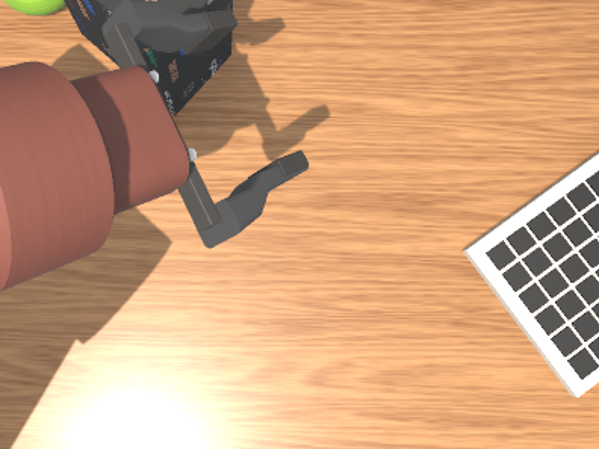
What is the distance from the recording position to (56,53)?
0.599 meters

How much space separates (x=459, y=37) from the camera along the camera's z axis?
0.631m

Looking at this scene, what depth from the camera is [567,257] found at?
0.608 m

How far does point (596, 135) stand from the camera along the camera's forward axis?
63.4 centimetres

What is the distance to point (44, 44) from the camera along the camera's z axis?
598mm
